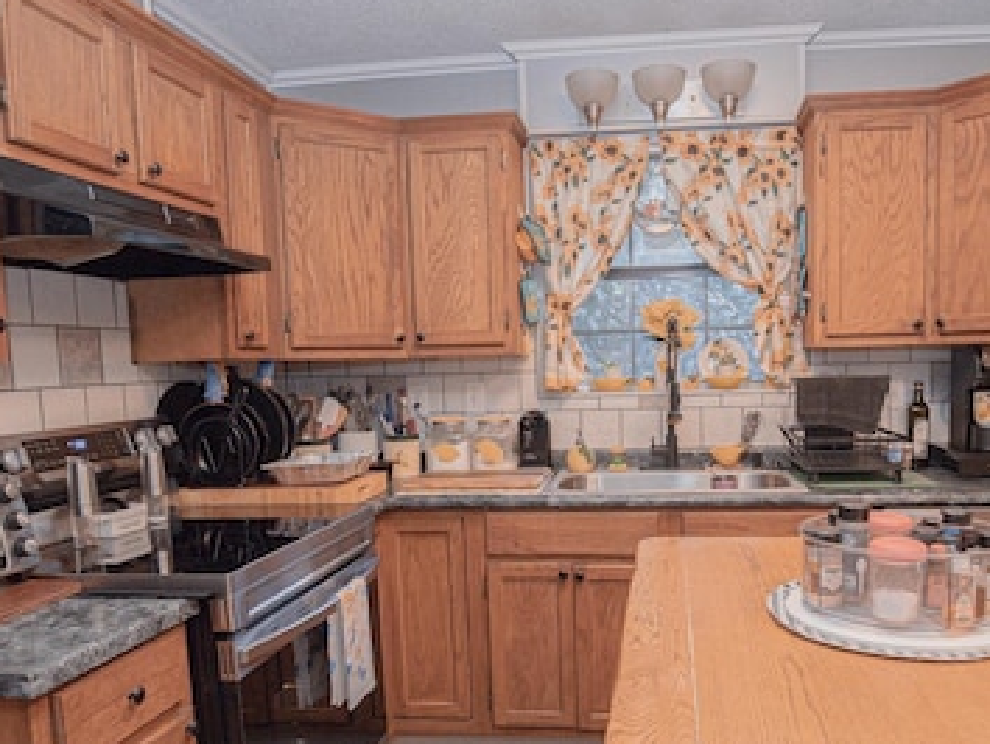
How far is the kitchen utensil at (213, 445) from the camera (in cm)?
245.5
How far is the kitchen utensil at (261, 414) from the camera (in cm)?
252.5
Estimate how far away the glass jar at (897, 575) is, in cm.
111.2
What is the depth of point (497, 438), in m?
3.047
